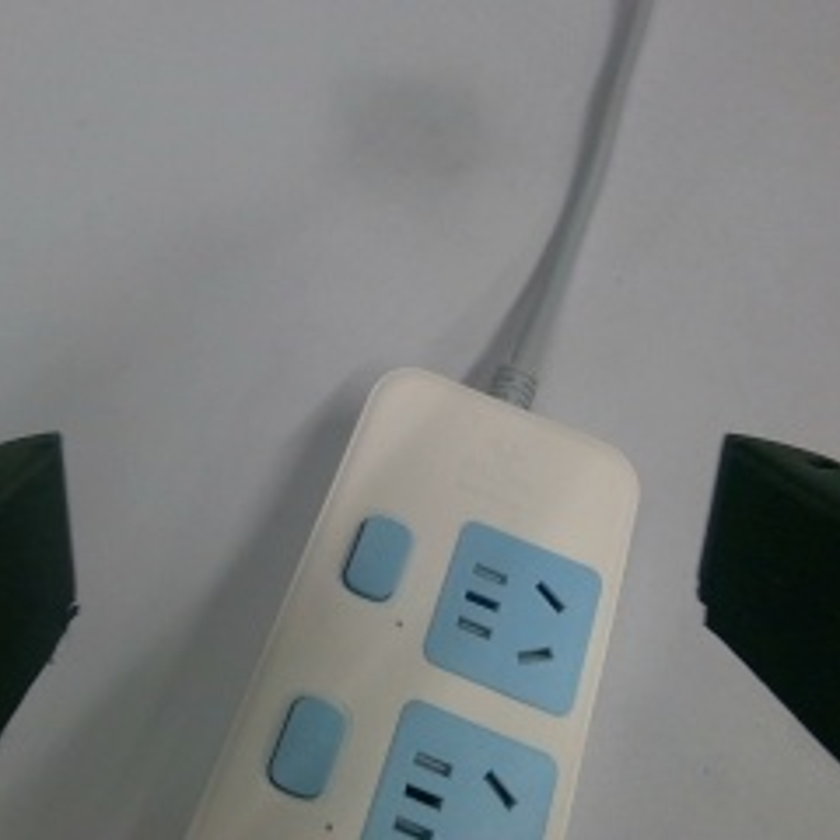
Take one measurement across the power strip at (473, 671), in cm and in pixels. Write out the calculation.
Real size: about 7.0 cm
Edge pixels: (287, 594), (587, 719)
Apparent size = sqrt((587 - 287)^2 + (719 - 594)^2) = 325 px
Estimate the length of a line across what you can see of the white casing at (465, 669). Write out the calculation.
Real size: about 6.9 cm
Edge pixels: (289, 596), (587, 720)
Apparent size = sqrt((587 - 289)^2 + (720 - 596)^2) = 323 px
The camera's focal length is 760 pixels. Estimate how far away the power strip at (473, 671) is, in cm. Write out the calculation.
Distance = focal length * real size / apparent size = 760 * 7.0 / 325 = 16.4 cm
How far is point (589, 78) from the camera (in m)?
0.28
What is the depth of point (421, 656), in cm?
16.5
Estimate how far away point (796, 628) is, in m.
0.08
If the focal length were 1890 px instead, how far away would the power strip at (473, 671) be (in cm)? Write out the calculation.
Distance = focal length * real size / apparent size = 1890 * 7.0 / 325 = 40.7 cm
